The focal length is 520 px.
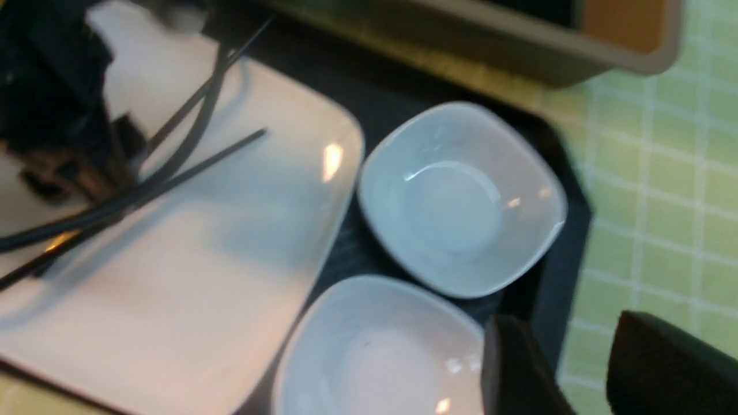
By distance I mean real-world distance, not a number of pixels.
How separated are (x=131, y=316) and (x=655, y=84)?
16.98 inches

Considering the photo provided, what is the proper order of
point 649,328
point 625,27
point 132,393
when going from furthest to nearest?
point 625,27 → point 132,393 → point 649,328

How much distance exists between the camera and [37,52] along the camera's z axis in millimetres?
192

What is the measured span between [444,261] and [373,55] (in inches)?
6.43

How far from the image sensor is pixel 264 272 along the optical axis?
0.337 metres

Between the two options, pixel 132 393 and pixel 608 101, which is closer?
pixel 132 393

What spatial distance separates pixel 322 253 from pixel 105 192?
5.69 inches

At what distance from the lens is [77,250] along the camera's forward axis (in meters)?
0.325

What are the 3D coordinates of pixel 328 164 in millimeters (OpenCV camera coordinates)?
(-35, -36, 356)

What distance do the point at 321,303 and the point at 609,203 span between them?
0.232 m

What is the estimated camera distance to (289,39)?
0.390 m

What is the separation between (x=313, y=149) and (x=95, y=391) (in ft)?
0.643

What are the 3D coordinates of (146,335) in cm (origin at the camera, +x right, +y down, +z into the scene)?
(-14.1, 7.2, 31.7)

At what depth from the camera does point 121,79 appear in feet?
1.170

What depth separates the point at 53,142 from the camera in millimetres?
214

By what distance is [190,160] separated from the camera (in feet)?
1.146

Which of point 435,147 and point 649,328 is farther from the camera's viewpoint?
point 435,147

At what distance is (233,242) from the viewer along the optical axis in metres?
0.339

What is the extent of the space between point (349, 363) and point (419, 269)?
0.074m

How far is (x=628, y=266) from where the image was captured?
385mm

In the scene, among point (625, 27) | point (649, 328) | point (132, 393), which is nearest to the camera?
point (649, 328)

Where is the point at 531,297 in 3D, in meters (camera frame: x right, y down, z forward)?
(0.099, 0.053, 0.341)

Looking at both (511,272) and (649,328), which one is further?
(511,272)
